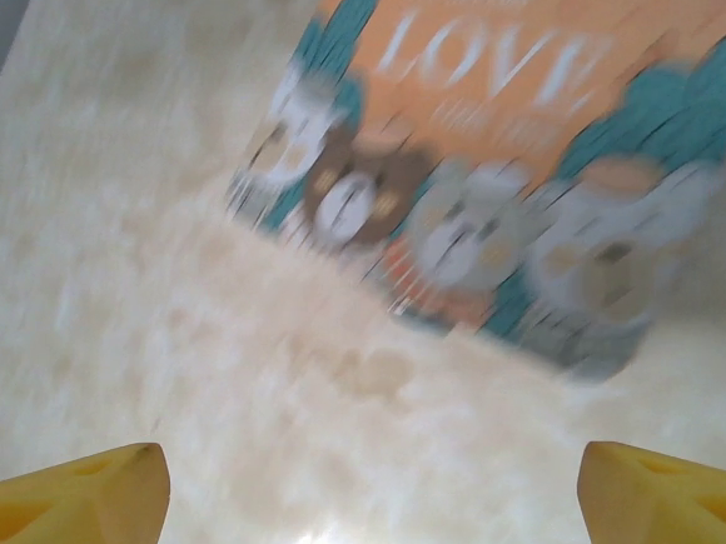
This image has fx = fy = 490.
Can you tell me whether the surface at column 262, row 535 or the surface at column 507, row 303 is closer to the camera? The surface at column 507, row 303.
Give me the depth of the surface at column 272, row 528. Give it in inches. 10.1 inches.
Range to the surface at column 387, row 457? Give it in inches. 9.3 inches.
